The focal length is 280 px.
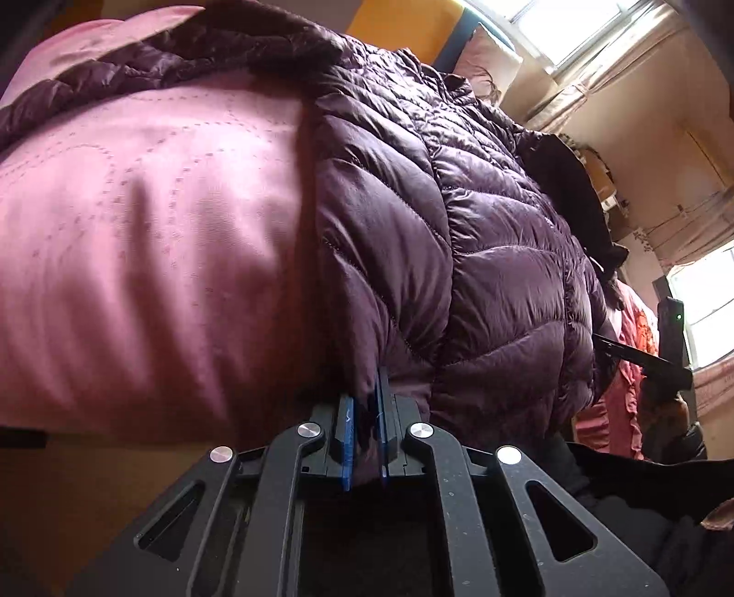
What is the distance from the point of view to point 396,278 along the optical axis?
12.8 centimetres

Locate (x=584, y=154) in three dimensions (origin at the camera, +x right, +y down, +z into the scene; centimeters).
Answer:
(184.8, -130.8, 161.1)

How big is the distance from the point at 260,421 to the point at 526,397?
16.5cm

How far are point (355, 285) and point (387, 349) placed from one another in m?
0.032

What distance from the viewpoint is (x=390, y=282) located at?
4.95 inches

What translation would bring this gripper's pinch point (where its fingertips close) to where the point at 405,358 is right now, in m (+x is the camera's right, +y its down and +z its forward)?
(0.019, -0.011, 0.004)

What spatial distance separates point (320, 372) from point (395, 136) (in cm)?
16.4

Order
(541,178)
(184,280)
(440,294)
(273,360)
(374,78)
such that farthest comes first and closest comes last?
(541,178) > (374,78) > (440,294) > (273,360) > (184,280)

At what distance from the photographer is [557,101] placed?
112.9 centimetres

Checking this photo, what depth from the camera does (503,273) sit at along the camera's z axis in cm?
16.2

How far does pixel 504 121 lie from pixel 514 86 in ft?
4.720

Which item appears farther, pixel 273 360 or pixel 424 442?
pixel 273 360

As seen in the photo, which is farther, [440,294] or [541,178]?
[541,178]

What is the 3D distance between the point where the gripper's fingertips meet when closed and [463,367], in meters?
0.055

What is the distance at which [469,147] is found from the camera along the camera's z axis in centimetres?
24.1

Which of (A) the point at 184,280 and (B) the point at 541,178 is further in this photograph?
(B) the point at 541,178

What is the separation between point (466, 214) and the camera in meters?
0.169

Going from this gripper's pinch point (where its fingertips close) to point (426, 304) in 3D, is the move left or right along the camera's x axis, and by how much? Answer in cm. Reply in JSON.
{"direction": "right", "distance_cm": 3.0}

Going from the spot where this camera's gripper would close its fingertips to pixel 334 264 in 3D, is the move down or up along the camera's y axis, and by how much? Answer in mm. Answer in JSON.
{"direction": "up", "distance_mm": 53}

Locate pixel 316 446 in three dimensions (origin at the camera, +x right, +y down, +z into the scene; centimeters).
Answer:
(-1.5, 4.0, 7.5)

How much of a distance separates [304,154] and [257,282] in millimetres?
92

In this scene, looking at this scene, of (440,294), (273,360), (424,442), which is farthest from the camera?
(440,294)

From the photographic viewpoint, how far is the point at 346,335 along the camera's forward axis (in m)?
0.109

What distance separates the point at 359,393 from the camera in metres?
0.104

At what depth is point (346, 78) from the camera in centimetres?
19.9

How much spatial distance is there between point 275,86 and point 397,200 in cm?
15.7

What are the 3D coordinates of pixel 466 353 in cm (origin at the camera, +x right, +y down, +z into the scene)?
(5.4, 2.4, 14.7)
